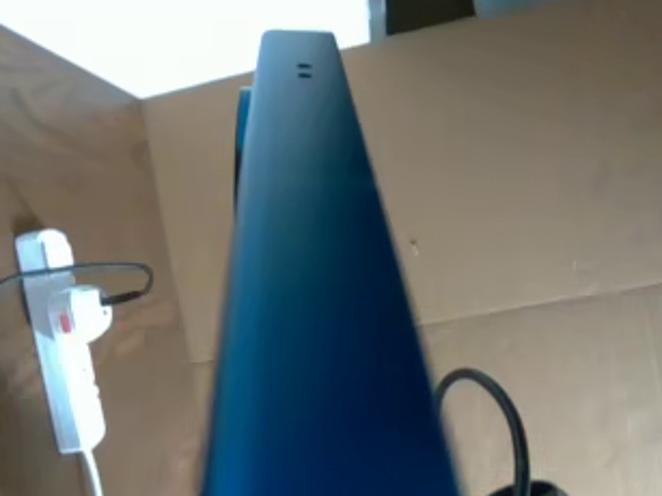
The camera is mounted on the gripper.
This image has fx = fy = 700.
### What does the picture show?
A long dark blue object points away from the camera above a brown surface, with a white power strip and black cables nearby.

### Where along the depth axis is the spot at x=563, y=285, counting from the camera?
Close to 98.6 cm.

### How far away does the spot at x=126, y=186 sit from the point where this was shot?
Depth: 92.6 cm.

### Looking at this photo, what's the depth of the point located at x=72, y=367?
About 62.7 cm from the camera.

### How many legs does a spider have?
A spider has eight legs.

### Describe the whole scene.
A dark blue, tapering object with two small dark slots near its far end fills the middle of the view. To its left, a white power strip with a plug in it lies on a brown wood-like surface, and a black cable curves up at the lower right. Behind are flat tan surfaces that look like cardboard, with a very bright area at the top left.

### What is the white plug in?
The white plug is in the white power strip.

